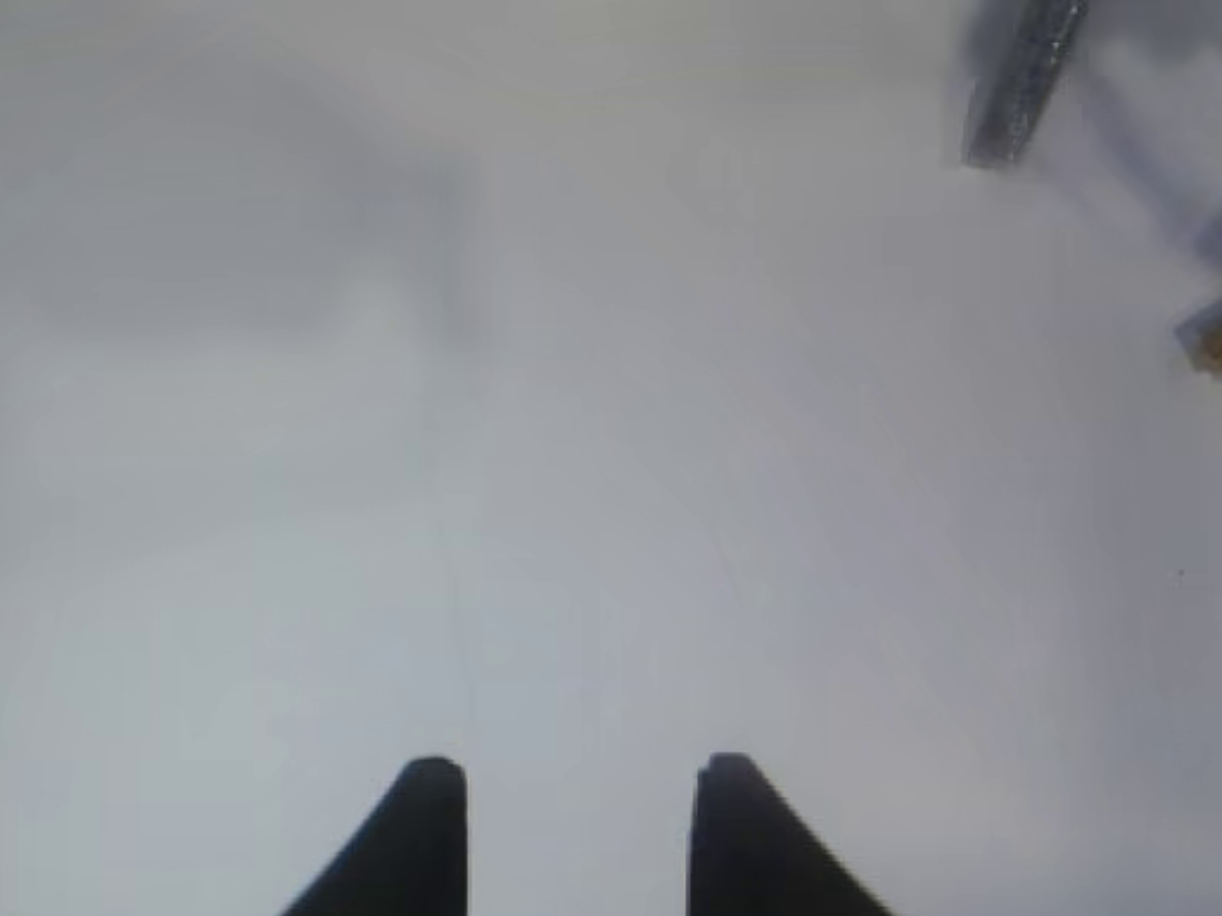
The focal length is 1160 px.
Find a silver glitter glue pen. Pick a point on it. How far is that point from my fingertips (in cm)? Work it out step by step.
Where the fingertips would meet: at (584, 874), depth ~ 12.0 cm
Silver glitter glue pen: at (1019, 93), depth ~ 31.1 cm
Ahead = object depth - fingertip depth = 31.1 - 12.0 = 19.1 cm
Right of the fingertips ~ 11.9 cm
Down from the fingertips ~ -15.1 cm
Total distance = sqrt(ahead**2 + right**2 + down**2) = sqrt(19.1**2 + 11.9**2 + (-15.1)**2) = 27.1 cm
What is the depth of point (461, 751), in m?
0.349
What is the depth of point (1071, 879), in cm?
34.8
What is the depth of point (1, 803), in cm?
35.7
